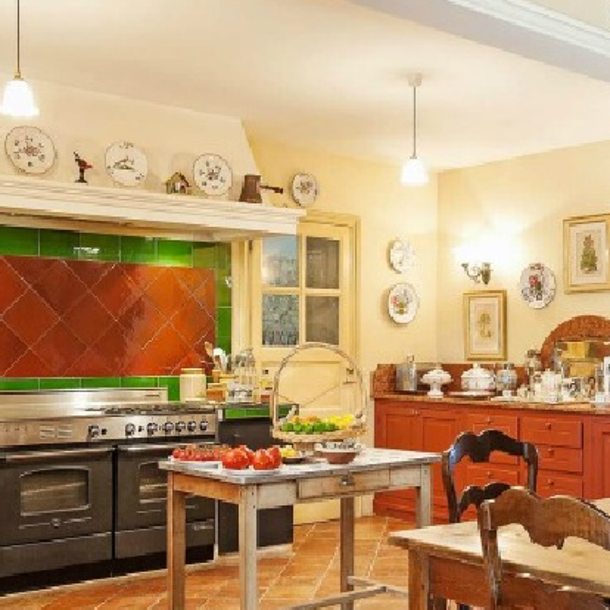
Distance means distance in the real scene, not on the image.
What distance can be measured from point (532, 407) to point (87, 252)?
3.19 metres

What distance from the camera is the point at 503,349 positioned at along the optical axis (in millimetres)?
8009

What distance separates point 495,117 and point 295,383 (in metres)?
2.50

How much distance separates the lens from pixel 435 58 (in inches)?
215

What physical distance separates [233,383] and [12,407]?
1.46 m

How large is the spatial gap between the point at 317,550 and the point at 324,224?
265 centimetres

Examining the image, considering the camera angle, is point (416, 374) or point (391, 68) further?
point (416, 374)

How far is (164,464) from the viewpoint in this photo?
4470 mm

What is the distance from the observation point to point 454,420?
738 cm

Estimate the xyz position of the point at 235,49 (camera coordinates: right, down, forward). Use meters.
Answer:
(-0.36, -1.35, 5.39)

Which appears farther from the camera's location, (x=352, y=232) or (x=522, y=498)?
(x=352, y=232)

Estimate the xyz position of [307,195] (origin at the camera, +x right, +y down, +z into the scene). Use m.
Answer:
(0.02, -0.84, 7.71)

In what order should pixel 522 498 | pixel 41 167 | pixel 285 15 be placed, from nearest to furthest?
pixel 522 498, pixel 285 15, pixel 41 167

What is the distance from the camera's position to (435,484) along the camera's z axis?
24.3 ft

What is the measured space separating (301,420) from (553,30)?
204cm

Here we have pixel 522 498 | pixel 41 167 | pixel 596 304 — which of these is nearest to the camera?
pixel 522 498

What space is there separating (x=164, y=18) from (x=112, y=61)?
2.65 feet

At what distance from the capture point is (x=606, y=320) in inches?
285

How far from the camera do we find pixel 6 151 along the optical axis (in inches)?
229

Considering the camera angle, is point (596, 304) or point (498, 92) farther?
point (596, 304)

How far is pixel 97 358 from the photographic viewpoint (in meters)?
6.69

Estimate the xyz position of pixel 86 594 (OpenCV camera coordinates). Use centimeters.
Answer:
(-122, 162, 555)

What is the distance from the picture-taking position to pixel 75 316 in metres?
6.60
